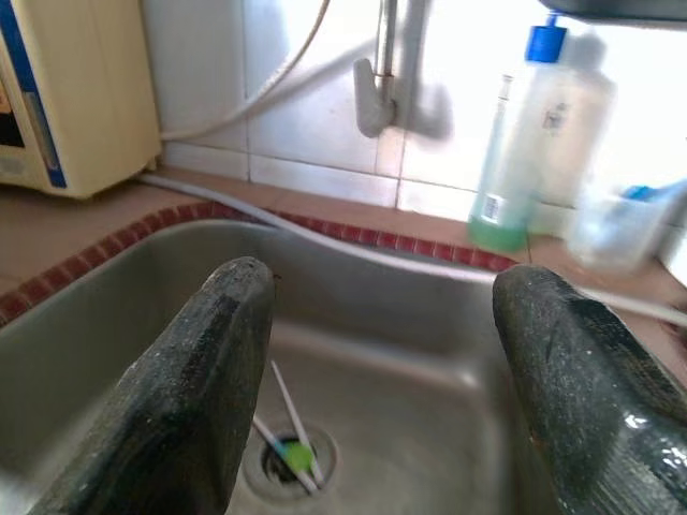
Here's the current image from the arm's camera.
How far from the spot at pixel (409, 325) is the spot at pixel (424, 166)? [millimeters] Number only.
176

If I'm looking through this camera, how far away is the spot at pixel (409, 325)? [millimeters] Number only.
458

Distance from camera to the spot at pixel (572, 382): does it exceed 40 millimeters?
Yep

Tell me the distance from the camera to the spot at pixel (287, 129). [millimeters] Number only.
499

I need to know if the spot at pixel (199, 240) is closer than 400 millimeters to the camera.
Nope

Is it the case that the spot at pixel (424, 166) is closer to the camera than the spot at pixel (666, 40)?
Nope

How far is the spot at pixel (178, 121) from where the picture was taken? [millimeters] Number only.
533

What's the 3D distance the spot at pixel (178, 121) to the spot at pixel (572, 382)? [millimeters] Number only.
554

